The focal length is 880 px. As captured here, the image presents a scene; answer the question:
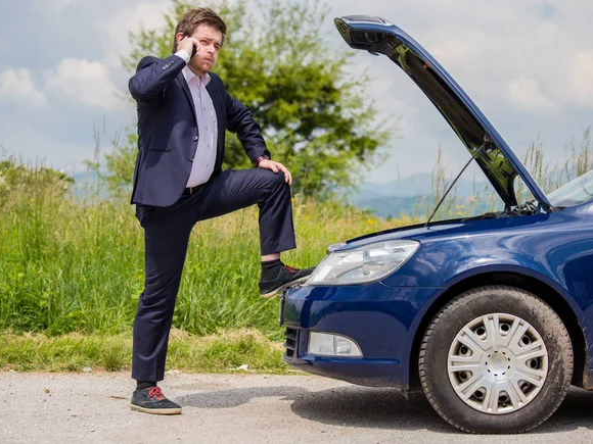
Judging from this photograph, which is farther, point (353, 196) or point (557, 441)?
point (353, 196)

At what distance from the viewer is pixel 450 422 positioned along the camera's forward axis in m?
4.31

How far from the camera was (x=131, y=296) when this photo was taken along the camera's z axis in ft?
25.0

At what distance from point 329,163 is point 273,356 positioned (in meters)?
21.8

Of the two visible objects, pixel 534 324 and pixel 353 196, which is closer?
pixel 534 324

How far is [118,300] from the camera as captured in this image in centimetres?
763

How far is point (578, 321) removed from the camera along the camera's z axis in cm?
430

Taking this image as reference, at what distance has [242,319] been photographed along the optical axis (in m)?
7.41

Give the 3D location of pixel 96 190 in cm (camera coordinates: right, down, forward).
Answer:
(-225, -36, 996)

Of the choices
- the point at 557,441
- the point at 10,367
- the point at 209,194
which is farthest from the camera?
the point at 10,367

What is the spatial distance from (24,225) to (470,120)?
5.41m

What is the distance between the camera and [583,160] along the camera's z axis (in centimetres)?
889

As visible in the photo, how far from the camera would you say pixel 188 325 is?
732 centimetres

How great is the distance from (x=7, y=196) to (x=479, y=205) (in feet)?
16.7

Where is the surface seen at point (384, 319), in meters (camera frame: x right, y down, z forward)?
(0.43, 0.48, 4.28)

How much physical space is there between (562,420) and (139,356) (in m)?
2.35

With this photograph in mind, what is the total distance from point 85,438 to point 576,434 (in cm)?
241

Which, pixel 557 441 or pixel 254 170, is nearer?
pixel 557 441

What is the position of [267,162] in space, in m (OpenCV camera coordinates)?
(-0.17, -0.34, 5.12)

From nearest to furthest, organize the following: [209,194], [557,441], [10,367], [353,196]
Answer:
1. [557,441]
2. [209,194]
3. [10,367]
4. [353,196]

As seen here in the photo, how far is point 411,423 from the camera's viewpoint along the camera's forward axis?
4.65 metres

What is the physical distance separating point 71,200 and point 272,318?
3408mm

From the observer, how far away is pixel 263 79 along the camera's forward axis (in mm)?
28396
